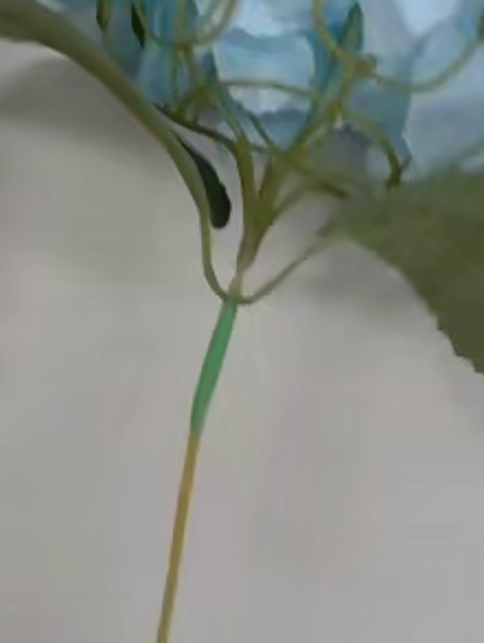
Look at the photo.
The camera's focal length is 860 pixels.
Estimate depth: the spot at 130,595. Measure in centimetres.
26.4 cm.
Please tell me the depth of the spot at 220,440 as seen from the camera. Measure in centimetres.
The spot at 220,440 sits about 25.9 cm away.
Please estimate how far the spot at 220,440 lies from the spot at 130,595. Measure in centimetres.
The distance is about 5.6 cm.
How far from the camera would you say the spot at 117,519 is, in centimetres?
Roughly 26.3 cm.
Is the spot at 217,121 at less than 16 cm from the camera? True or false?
False.
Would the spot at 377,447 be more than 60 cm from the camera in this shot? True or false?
False.
